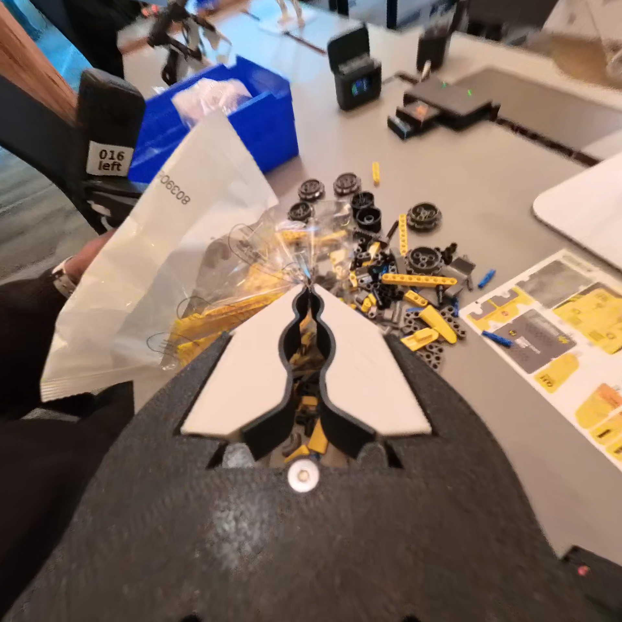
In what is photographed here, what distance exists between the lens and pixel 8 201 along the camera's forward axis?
2.458 m

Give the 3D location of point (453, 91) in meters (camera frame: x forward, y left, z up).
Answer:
(0.404, -0.221, 0.340)

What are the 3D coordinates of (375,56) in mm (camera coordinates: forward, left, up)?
(584, -144, 569)

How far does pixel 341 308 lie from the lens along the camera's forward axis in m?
0.112

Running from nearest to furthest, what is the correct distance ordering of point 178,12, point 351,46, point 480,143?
1. point 480,143
2. point 351,46
3. point 178,12

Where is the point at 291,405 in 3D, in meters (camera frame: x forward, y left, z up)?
(0.074, 0.005, -0.027)

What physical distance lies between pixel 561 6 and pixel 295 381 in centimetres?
35.7

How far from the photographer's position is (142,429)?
64mm

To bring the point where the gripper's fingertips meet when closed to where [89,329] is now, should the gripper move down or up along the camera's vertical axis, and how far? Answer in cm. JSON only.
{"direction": "down", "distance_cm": 2.4}

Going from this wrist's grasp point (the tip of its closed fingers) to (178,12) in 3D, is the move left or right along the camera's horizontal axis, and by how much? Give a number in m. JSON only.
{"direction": "left", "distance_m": 0.432}

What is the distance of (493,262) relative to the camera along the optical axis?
10.67 inches

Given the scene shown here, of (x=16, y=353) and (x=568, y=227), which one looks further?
(x=16, y=353)

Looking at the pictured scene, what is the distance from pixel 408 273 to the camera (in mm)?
280

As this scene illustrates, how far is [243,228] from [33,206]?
10.927ft

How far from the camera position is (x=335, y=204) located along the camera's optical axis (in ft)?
1.054

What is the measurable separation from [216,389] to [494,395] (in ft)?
0.752

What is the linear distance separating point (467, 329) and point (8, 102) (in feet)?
4.803

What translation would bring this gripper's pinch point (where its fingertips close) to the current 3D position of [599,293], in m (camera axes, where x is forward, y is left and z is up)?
(0.080, -0.257, 0.001)

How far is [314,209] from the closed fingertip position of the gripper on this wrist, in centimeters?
24.8

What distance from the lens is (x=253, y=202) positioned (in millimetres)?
148

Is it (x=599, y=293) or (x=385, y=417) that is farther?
(x=599, y=293)

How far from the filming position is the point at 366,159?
40.3 centimetres

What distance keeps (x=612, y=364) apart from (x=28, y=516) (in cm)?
49.1

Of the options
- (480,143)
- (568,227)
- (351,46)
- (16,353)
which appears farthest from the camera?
(351,46)

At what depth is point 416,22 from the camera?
2.442m

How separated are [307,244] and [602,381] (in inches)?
9.80

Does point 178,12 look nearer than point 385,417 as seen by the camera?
No
